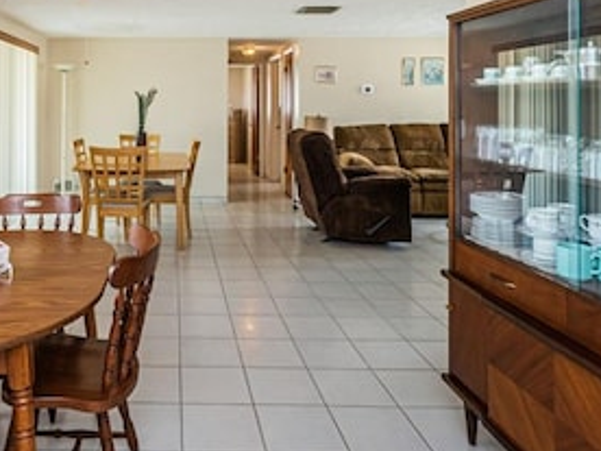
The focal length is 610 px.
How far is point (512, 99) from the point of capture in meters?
2.46

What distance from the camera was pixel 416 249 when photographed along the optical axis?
593 centimetres

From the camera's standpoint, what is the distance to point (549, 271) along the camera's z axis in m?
2.09

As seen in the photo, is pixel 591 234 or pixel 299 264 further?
pixel 299 264

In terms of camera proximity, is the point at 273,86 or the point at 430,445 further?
the point at 273,86

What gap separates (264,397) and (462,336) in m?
0.84

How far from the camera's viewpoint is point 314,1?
506cm

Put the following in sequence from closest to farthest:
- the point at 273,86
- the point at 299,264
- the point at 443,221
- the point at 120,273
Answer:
the point at 120,273 → the point at 299,264 → the point at 443,221 → the point at 273,86

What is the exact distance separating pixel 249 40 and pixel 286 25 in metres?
1.99

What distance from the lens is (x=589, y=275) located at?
6.58 ft

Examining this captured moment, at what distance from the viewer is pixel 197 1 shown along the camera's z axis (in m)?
4.87

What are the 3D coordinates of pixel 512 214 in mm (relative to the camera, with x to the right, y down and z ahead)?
(717, -48, 2380)

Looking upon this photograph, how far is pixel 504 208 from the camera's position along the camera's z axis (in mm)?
2400

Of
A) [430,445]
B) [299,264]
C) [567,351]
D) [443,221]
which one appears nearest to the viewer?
[567,351]

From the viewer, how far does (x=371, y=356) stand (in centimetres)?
327

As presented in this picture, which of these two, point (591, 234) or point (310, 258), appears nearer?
point (591, 234)

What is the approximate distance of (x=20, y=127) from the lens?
6.24 meters

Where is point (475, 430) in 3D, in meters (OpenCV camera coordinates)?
(0.61, 0.74, 2.50)

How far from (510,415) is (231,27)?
208 inches

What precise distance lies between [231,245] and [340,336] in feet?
7.84

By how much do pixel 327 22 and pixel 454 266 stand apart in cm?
443

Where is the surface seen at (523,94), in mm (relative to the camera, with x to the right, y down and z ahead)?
(773, -480, 2406)

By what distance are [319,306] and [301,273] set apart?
816 mm
